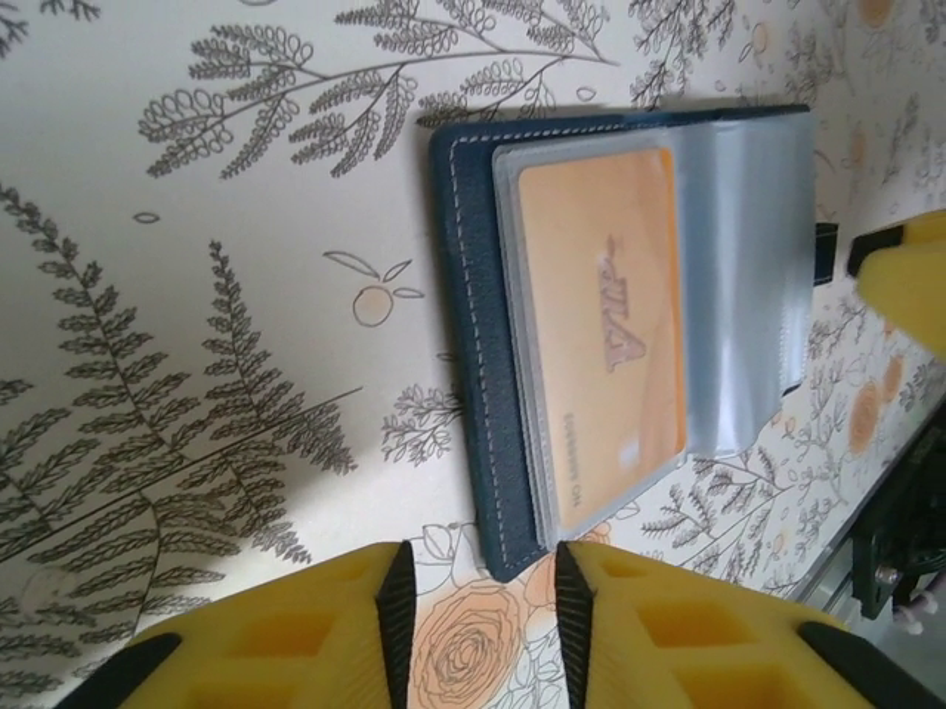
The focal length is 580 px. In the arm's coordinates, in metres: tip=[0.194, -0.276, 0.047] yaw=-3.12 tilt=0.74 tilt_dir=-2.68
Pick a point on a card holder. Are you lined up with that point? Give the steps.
Card holder: pixel (500, 439)
Spot straight below the gripper: (382, 501)
Offset right in the image ≈ 0.024 m
Offset up in the image ≈ 0.010 m
Image right, in the arm's axes = (cos(yaw), sin(yaw)) = (cos(-3.12), sin(-3.12)) = (-1.000, -0.022)
Image up, in the arm's axes = (-sin(yaw), cos(yaw)) = (0.022, -1.000)
Move = offset right * image right + offset up * image up = 0.024 * (-1.000, -0.022) + 0.010 * (0.022, -1.000) = (-0.024, -0.011) m
New position = tip + move = (0.194, -0.276) + (-0.024, -0.011) = (0.170, -0.287) m
Distance to move = sqrt((-0.024)^2 + (-0.011)^2) = 0.026 m
Lined up (within 0.02 m)? 0.026 >= 0.02, so no
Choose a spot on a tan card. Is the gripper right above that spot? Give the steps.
Tan card: pixel (599, 237)
Spot straight below the gripper: (382, 501)
Offset right in the image ≈ 0.052 m
Offset up in the image ≈ 0.055 m
Image right, in the arm's axes = (cos(yaw), sin(yaw)) = (cos(-3.12), sin(-3.12)) = (-1.000, -0.022)
Image up, in the arm's axes = (-sin(yaw), cos(yaw)) = (0.022, -1.000)
Move = offset right * image right + offset up * image up = 0.052 * (-1.000, -0.022) + 0.055 * (0.022, -1.000) = (-0.051, -0.056) m
New position = tip + move = (0.194, -0.276) + (-0.051, -0.056) = (0.143, -0.332) m
Distance to move = sqrt((-0.051)^2 + (-0.056)^2) = 0.076 m
Lined up (within 0.02 m)? 0.076 >= 0.02, so no
